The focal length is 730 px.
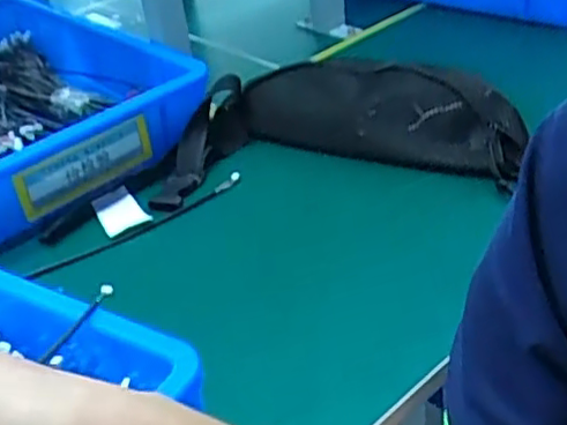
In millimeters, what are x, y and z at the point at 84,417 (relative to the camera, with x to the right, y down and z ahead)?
(-77, 79, 281)

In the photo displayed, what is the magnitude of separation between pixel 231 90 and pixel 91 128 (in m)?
0.15

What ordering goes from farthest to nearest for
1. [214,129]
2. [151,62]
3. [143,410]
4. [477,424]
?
[151,62], [214,129], [477,424], [143,410]

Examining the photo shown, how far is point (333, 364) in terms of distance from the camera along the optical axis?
2.604 feet

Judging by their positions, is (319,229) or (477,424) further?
(319,229)

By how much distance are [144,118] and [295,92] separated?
0.14 meters

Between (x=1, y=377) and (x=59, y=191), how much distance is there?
367mm

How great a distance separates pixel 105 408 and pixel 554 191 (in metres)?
0.20

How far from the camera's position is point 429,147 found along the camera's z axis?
628 mm

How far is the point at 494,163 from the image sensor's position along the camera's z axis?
1.980 ft

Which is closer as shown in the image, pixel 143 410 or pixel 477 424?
pixel 143 410

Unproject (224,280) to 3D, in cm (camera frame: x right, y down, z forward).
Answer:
(-5.6, 6.5, 69.8)

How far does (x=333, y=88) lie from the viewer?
0.66 m

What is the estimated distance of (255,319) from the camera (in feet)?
2.41

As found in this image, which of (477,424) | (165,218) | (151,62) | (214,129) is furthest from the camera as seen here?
(151,62)

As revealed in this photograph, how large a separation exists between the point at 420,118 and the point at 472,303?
12.79 inches

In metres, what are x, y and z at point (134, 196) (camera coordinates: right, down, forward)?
(-0.130, -0.014, 0.639)

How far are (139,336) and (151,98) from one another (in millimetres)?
314

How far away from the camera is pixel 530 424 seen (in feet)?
1.02

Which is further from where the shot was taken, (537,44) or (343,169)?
(537,44)

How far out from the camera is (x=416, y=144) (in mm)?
635

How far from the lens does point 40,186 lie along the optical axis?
0.62 m

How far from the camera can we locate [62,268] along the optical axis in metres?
0.59
